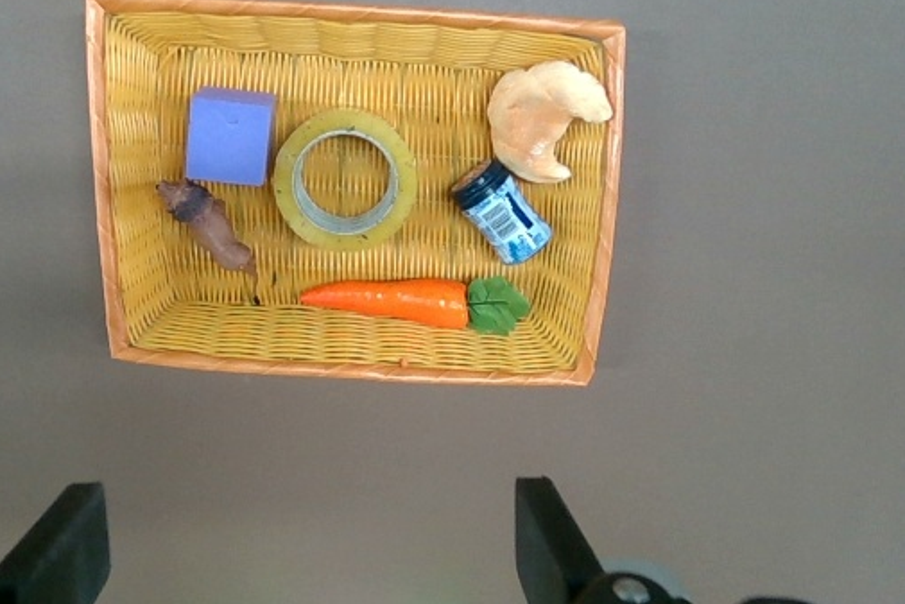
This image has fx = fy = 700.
Is the purple cube at (230, 119)'s pixel x-coordinate less than half the image width? -> Yes.
With respect to the purple cube at (230, 119), does a rightward slide of the gripper in the camera image move it away from it or toward it? -> Away from it.
Scanning this photo from bottom to top, which do you reach first, the tape at (321, 226) or the purple cube at (230, 119)? -> The tape.
